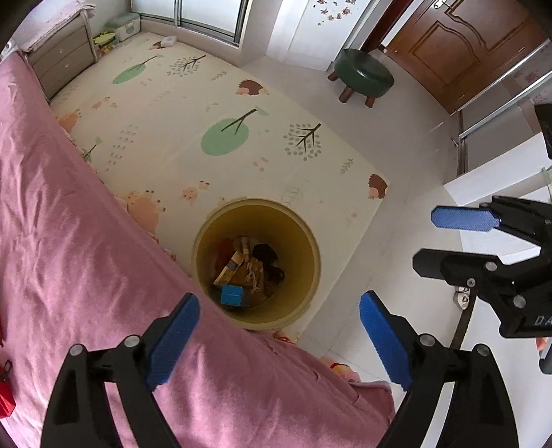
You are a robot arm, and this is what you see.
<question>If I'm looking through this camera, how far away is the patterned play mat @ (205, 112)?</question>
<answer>0.833 metres</answer>
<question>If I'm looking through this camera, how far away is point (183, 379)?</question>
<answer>0.161 metres</answer>
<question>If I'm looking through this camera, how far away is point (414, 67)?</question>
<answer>1.443 metres</answer>
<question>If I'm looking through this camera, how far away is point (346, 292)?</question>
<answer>0.787 metres</answer>
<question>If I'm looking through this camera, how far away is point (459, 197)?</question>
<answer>1.080 metres</answer>
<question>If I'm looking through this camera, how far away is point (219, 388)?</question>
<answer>0.164 metres</answer>
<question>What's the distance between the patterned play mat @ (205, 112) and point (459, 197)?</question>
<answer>1.524 metres</answer>
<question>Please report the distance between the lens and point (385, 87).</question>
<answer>0.904 metres</answer>
